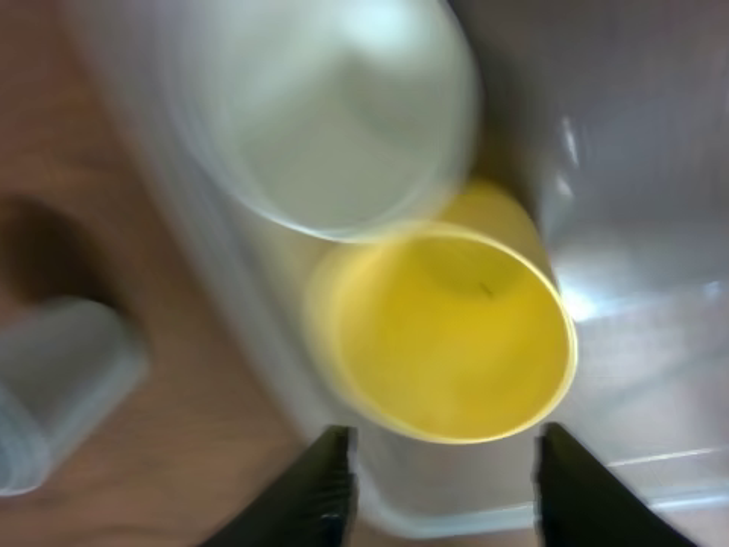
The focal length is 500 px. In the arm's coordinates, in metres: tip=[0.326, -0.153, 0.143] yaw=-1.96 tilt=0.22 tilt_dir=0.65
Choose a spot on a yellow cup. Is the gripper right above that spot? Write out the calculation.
Yellow cup: pixel (441, 327)
Spot straight below the gripper: (489, 254)
Error right in the picture ≈ -0.015 m
Error up in the picture ≈ -0.021 m
Picture right, in the arm's axes = (cos(yaw), sin(yaw)) = (cos(-1.96), sin(-1.96)) = (-0.379, -0.925)
Picture up, in the arm's axes = (-sin(yaw), cos(yaw)) = (0.925, -0.379)
Move = error right × picture right + error up × picture up = -0.015 × (-0.379, -0.925) + (-0.021) × (0.925, -0.379) = (-0.014, 0.022) m
New position = tip + move = (0.326, -0.153) + (-0.014, 0.022) = (0.312, -0.131) m
Distance to move = √((-0.014)² + 0.022²) = 0.026 m
Lined up (within 0.02 m)? 0.026 ≥ 0.02, so no
